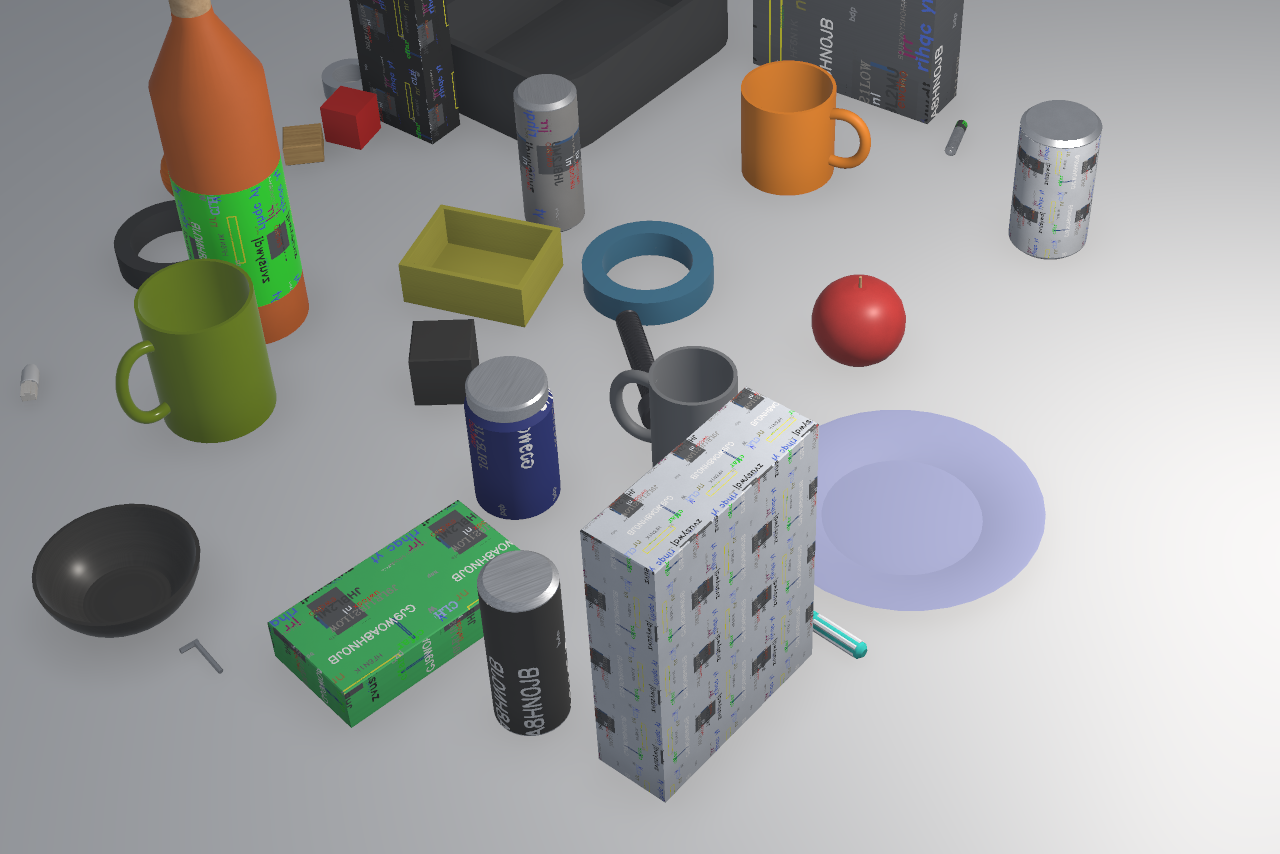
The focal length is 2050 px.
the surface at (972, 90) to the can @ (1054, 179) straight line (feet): 1
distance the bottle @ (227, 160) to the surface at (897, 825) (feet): 2
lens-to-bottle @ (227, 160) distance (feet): 5
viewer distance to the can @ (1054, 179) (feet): 5
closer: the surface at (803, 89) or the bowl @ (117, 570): bowl @ (117, 570)
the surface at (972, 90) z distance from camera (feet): 6
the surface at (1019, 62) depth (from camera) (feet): 6
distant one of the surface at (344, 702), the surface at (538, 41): surface at (538, 41)
